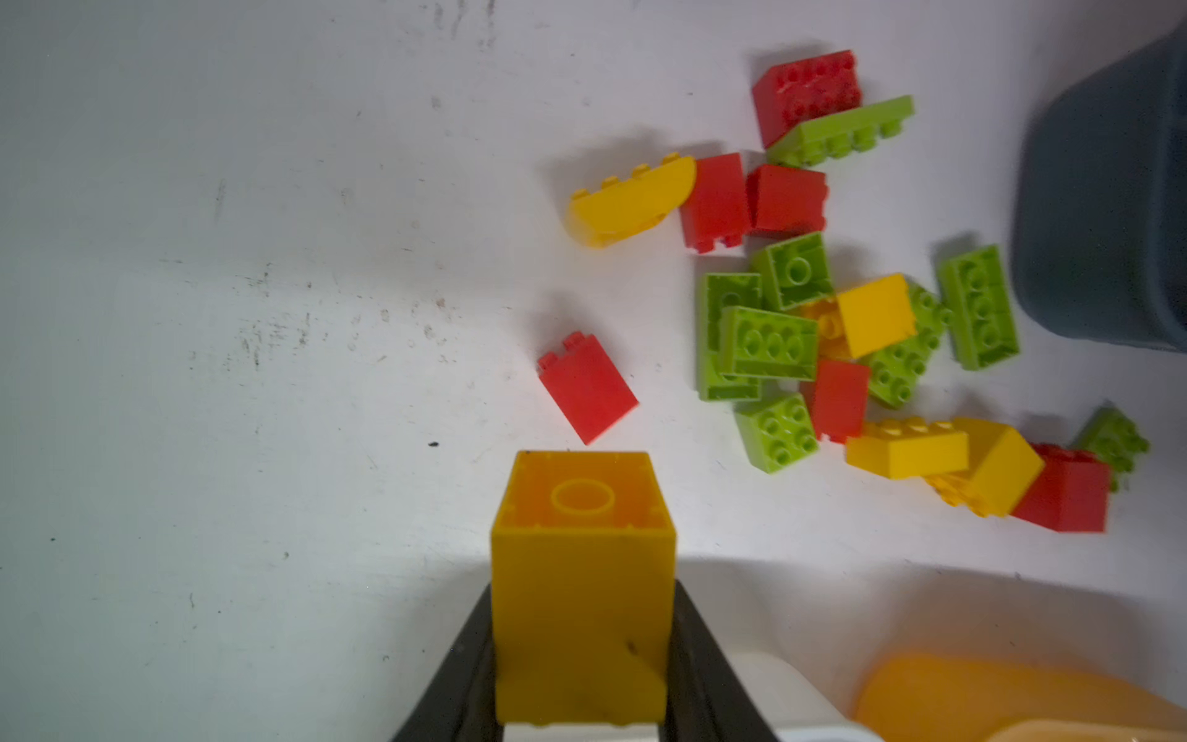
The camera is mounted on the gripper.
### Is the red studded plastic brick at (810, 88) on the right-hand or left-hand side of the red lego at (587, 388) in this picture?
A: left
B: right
B

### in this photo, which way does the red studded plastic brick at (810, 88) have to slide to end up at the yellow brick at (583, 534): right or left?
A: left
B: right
A

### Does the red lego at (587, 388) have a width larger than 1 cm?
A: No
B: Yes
B

